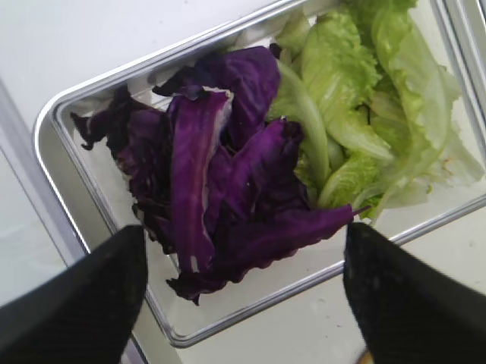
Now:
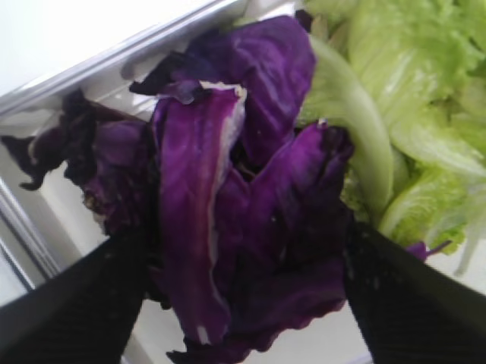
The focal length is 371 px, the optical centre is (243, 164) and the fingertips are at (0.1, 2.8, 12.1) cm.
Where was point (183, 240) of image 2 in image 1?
[185, 190]
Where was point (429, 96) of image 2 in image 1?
[351, 102]
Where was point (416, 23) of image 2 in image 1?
[340, 55]
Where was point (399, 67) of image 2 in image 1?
[332, 83]
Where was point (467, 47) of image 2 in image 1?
[371, 71]
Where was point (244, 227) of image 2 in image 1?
[227, 187]
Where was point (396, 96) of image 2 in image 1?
[330, 102]
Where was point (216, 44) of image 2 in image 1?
[215, 62]
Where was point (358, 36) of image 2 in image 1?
[306, 62]
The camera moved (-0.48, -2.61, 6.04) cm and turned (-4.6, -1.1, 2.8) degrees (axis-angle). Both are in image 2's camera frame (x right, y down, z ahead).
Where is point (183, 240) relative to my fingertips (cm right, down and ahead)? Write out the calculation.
In image 1: (185, 190)
Lens distortion: small
With the camera's turn undone = (185, 190) rotated by (4.6, 1.1, -2.8) degrees = (193, 163)
Parallax in y = 163 − 240 = -77 px
Pixels from centre = 163 − 164 = -1 px
Depth = (focal length × move down − pixels from centre × move ahead) / parallax = (371 × (-2.61) − (-1) × 6.04) / (-77) = (-968.31 − (-6.04)) / (-77) = -962.27 / (-77) = 12.5 cm
Right of the camera = (x − centre x) × depth / focal length = (183 − 243) × 12.5 / 371 = -2.0 cm
Down from the camera = (y − centre y) × depth / focal length = (240 − 164) × 12.5 / 371 = 2.6 cm
From the fingertips = (right, down, depth) − fingertips = (-2.0, 2.6, 12.5) − (0.1, 2.8, 12.1) = (-2.1, -0.2, 0.4) cm
If I closed now, would that point be between the fingertips? maybe
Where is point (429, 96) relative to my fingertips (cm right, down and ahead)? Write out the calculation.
In image 1: (351, 102)
Lens distortion: small
With the camera's turn undone = (351, 102) rotated by (4.6, 1.1, -2.8) degrees = (357, 65)
Parallax in x = 357 − 429 = -72 px
Pixels from centre = 357 − 243 = 114 px
Depth = (focal length × move right − pixels from centre × move ahead) / parallax = (371 × (-0.48) − 114 × 6.04) / (-72) = (-178.08 − 688.56) / (-72) = -866.64 / (-72) = 12.0 cm
Right of the camera = (x − centre x) × depth / focal length = (429 − 243) × 12.0 / 371 = 6.0 cm
Down from the camera = (y − centre y) × depth / focal length = (96 − 164) × 12.0 / 371 = -2.2 cm
From the fingertips = (right, down, depth) − fingertips = (6.0, -2.2, 12.0) − (0.1, 2.8, 12.1) = (5.9, -5.0, -0.1) cm
If I closed now, would that point be between the fingertips? no
